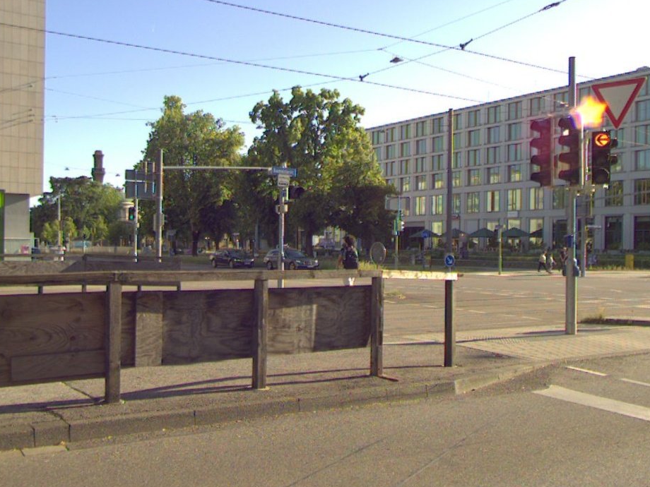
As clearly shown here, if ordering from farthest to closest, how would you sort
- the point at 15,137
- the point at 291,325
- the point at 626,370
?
1. the point at 15,137
2. the point at 626,370
3. the point at 291,325

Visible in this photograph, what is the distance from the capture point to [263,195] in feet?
229

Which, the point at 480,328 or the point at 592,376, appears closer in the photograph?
the point at 592,376

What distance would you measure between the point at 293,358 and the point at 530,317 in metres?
7.43

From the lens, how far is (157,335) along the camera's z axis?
233 inches

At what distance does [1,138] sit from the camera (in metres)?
36.5

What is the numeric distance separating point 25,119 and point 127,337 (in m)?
35.6

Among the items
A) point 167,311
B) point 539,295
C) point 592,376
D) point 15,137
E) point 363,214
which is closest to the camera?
point 167,311

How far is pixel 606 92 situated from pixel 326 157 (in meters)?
49.2

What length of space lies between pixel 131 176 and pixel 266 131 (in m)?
32.5

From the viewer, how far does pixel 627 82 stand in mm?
11242

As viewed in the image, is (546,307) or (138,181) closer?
(546,307)

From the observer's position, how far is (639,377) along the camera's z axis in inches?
325

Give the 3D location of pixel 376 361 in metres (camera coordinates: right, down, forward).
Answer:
(0.54, 1.22, 7.59)

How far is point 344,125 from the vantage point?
64.6 meters

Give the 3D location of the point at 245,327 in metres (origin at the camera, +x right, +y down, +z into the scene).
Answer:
(-0.75, 0.75, 6.44)

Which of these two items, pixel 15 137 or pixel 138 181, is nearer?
pixel 138 181

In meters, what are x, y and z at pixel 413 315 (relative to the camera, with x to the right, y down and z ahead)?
(1.74, 1.39, 14.21)

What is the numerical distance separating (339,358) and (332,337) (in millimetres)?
1135

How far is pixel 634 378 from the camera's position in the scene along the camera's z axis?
318 inches

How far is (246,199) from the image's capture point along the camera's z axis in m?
72.1

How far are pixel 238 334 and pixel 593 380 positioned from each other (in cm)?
405

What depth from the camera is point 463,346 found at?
9.75 meters
